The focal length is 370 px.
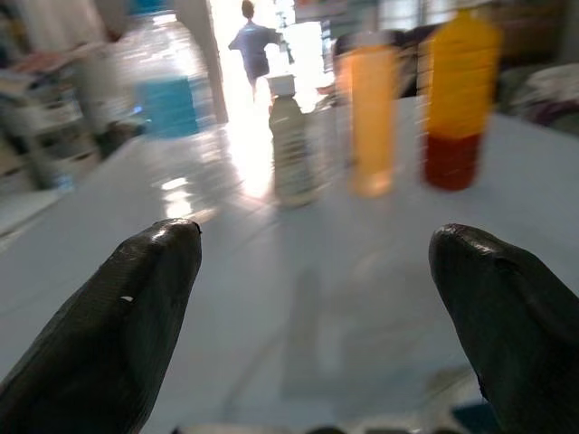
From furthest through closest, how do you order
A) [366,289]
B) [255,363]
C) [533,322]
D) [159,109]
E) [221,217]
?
[221,217] > [159,109] > [366,289] > [255,363] > [533,322]

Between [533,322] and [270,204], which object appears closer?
[533,322]

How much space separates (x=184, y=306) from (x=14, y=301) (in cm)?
29.4

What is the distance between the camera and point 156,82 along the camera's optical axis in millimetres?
328

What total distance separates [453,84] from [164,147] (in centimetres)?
30.1

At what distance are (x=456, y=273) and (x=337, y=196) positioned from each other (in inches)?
13.87

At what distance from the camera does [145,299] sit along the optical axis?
0.065 meters

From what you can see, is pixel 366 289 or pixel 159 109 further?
pixel 159 109

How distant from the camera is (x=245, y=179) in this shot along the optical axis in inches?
20.15

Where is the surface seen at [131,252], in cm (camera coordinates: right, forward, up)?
(-3.2, 7.3, -0.7)

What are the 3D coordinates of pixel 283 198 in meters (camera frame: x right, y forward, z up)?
(-0.009, 0.411, 0.020)

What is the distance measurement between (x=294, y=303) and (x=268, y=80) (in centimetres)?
22.8

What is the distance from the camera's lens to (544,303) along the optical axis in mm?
63

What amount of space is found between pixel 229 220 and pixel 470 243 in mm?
340

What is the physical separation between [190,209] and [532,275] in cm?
39.6

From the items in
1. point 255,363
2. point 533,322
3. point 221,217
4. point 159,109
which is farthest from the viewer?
point 221,217

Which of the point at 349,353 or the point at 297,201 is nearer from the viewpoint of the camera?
the point at 349,353

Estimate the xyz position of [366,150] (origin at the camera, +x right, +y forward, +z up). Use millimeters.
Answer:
(84, 405, 73)

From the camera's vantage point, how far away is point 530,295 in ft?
0.211

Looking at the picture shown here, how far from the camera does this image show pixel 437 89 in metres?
0.386

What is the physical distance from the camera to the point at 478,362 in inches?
3.12

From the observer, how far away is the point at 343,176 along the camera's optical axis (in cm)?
49.3

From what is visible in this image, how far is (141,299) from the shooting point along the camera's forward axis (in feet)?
0.209
